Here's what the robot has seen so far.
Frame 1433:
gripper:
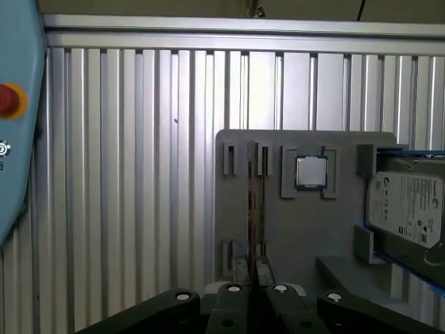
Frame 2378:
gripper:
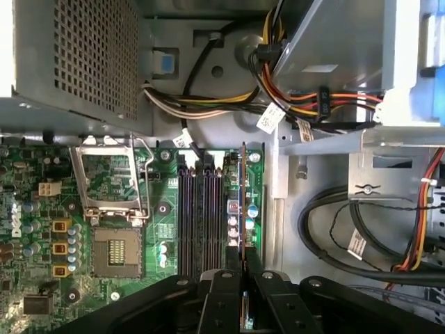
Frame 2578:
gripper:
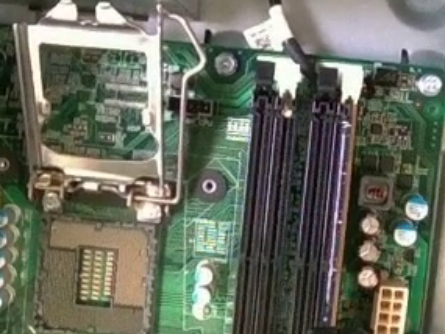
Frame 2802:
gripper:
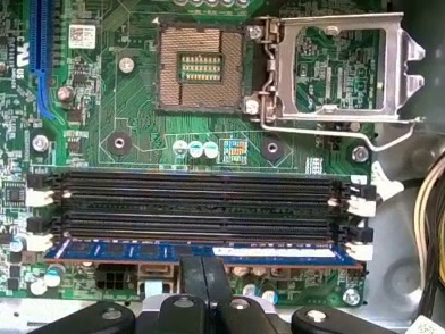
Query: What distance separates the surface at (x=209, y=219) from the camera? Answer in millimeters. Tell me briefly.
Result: The surface at (x=209, y=219) sits about 220 millimeters away.
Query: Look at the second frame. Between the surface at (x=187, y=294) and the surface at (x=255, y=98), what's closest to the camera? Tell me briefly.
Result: The surface at (x=187, y=294), it seems.
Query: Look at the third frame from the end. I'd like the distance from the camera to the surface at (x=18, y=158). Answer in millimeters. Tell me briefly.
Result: About 222 millimeters from the camera.
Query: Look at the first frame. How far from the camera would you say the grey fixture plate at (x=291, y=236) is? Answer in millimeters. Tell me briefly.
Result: The grey fixture plate at (x=291, y=236) sits about 355 millimeters away.
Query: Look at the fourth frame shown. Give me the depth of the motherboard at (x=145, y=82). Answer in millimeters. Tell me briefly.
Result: Estimated at 213 millimeters.
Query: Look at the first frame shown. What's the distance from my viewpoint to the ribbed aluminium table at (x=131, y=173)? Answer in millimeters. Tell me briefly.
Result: I'd estimate 358 millimeters.
